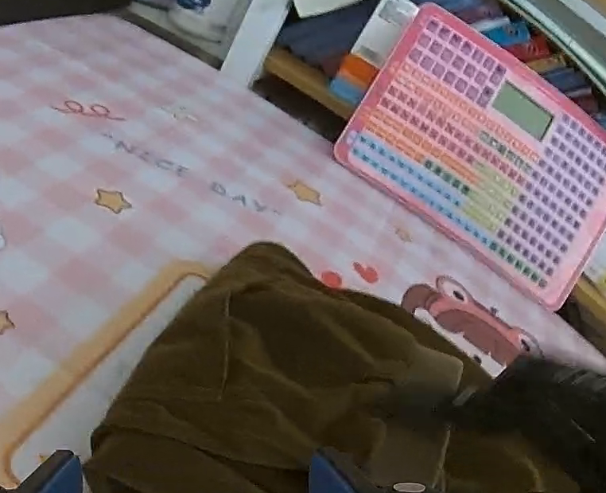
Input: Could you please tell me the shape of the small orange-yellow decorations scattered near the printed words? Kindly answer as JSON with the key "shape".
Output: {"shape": "star"}
Input: From this vantage point, how far off is the pink toy tablet at pixel (491, 151), in centimeters? Answer in a sentence.
Output: The camera is 63.1cm from the pink toy tablet at pixel (491, 151).
Input: Say the depth of point (408, 279). (Unit: centimeters) Answer in a sentence.
Output: It's about 51.6cm away.
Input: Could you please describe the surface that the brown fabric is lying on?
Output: It is lying on a pink and white checked surface decorated with cartoon drawings and lettering.
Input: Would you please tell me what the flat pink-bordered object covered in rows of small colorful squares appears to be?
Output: It appears to be a children's learning board or toy tablet with a small grey screen.
Input: Could you work out the distance between the pink toy tablet at pixel (491, 151) and point (408, 279), in centimeters? Tell me briefly.
Output: Around 21.2cm.
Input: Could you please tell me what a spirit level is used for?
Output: A spirit level is used to check whether a surface is perfectly horizontal or vertical.
